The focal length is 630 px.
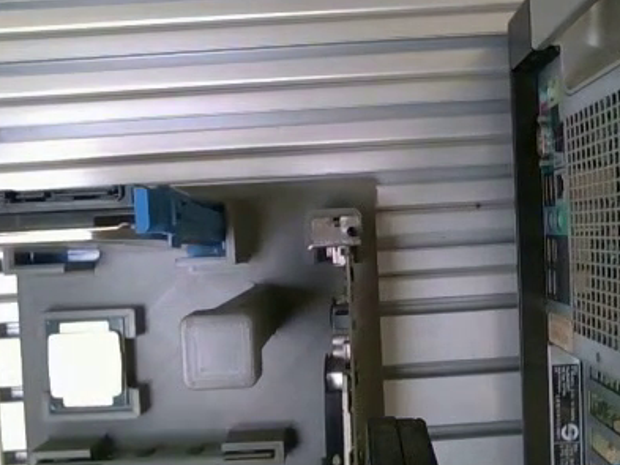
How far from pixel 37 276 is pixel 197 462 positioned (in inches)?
5.77

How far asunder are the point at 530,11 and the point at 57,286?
0.31 meters

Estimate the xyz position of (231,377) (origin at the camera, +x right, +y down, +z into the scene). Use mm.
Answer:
(-30, 55, 237)

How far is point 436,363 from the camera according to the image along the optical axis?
1.226ft

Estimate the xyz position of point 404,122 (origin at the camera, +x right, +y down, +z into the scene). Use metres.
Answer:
(0.057, -0.067, 0.375)

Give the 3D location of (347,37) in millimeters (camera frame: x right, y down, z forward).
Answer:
(23, -118, 378)

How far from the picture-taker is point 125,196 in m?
0.23

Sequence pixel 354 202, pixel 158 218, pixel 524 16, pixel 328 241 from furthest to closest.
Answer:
1. pixel 354 202
2. pixel 524 16
3. pixel 328 241
4. pixel 158 218

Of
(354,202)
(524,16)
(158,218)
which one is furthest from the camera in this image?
(354,202)

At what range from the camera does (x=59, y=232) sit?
9.11 inches

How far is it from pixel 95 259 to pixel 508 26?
0.28 meters

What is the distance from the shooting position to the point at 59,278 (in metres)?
0.38

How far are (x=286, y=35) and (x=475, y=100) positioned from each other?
0.12 m

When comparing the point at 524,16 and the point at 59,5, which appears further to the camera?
the point at 59,5

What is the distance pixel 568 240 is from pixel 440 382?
4.69 inches

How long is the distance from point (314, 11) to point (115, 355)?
23.5cm

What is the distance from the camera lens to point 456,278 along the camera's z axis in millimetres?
373

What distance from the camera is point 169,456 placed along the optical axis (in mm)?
366

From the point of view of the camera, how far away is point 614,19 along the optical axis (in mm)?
247

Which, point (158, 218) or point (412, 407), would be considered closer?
point (158, 218)

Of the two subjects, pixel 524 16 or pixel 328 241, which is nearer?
pixel 328 241

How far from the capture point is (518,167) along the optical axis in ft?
1.15

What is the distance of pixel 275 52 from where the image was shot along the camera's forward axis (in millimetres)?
381
